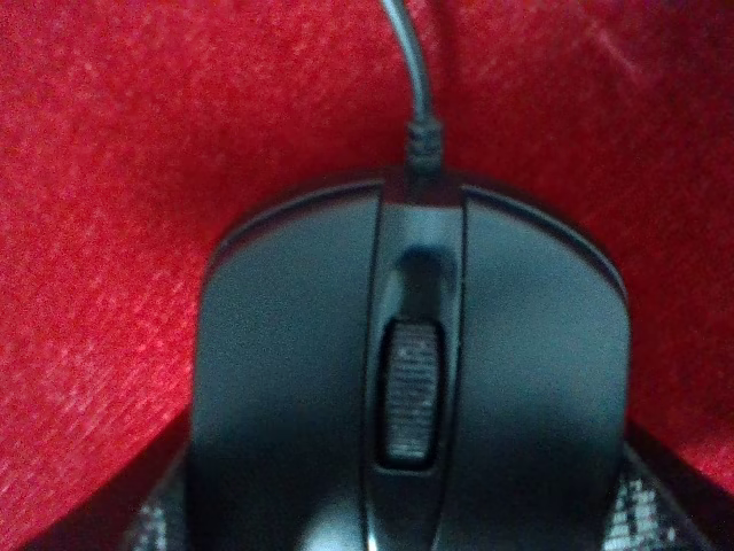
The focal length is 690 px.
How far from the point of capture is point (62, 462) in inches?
5.24

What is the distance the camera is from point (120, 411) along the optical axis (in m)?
0.126

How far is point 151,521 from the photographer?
81 millimetres

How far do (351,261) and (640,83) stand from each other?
0.045 m

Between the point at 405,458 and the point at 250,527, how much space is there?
2.2cm

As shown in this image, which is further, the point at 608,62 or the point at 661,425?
the point at 661,425

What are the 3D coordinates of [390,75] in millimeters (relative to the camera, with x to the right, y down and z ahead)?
(3, -28, 93)

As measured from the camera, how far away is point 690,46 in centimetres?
8.9

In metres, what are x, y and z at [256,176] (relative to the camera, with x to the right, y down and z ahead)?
(-0.016, -0.015, 0.101)

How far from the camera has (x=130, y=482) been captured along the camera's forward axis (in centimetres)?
8.4

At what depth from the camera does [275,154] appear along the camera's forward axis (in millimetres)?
100

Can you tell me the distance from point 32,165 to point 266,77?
3.8cm

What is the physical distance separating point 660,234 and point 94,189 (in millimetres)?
84

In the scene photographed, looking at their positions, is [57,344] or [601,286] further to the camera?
[57,344]

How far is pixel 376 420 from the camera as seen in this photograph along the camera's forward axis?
0.088 meters

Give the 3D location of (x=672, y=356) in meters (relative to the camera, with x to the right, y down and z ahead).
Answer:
(0.049, 0.012, 0.112)

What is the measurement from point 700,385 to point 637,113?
0.048 meters

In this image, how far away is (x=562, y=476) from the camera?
8.9 centimetres

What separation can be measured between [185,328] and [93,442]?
3.4 centimetres

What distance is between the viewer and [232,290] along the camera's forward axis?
88mm

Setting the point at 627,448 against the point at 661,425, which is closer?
the point at 627,448
